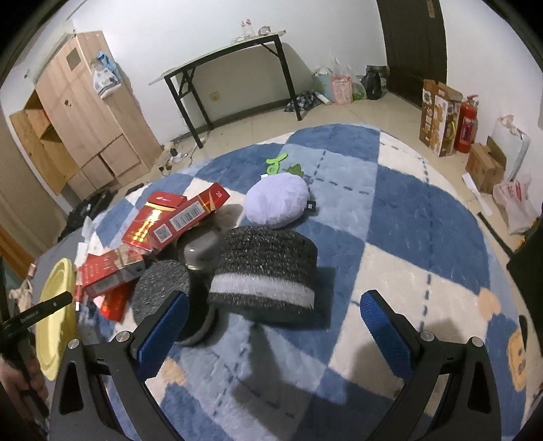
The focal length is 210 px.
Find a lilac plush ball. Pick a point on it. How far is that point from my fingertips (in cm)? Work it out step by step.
Where the fingertips would meet: pixel (276, 290), depth ≈ 12.9 cm
Lilac plush ball: pixel (277, 199), depth ≈ 19.0 cm
Ahead = object depth - fingertip depth = 19.0 - 12.9 = 6.1 cm
Right of the fingertips ≈ 0.1 cm
Down from the fingertips ≈ -6.6 cm
Straight-line distance = √(ahead² + right² + down²) = √(6.1² + 0.1² + (-6.6)²) = 9.0 cm
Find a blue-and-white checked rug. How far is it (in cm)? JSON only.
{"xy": [407, 237], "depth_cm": 15.8}
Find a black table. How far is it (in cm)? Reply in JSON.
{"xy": [286, 78], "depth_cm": 113.5}
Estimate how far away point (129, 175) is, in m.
1.57
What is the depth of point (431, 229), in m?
0.15
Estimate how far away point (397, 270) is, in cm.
14.7
